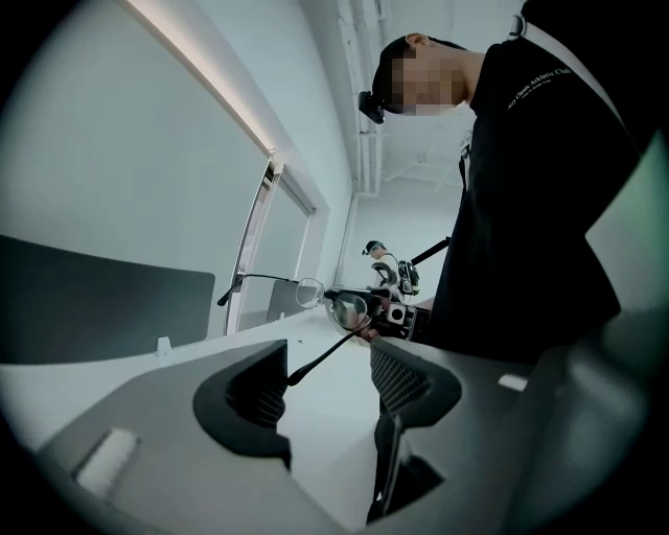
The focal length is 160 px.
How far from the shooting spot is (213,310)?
665 mm

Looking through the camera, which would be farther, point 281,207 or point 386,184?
point 386,184

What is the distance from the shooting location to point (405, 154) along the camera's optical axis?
7.219 ft

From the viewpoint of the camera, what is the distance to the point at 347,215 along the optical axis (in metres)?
2.66

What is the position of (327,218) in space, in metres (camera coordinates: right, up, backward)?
(-0.033, 0.524, -1.681)

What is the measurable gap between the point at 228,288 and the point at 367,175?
98.61 inches

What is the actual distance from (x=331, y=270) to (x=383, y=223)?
4.513ft

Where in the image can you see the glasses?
[338, 306]

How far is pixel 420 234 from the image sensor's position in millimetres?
2597

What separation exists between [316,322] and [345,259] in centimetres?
181.1

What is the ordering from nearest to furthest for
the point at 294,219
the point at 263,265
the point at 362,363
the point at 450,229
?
1. the point at 362,363
2. the point at 263,265
3. the point at 294,219
4. the point at 450,229

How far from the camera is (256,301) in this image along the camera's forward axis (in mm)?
1042

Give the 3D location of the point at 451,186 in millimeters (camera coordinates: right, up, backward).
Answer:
(2457, 1642, -2558)

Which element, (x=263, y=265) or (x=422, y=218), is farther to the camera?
(x=422, y=218)

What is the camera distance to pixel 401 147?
2.09m

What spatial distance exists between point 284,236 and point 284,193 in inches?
13.64

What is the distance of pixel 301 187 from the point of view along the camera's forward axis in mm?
1266

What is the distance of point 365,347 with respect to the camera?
819 mm
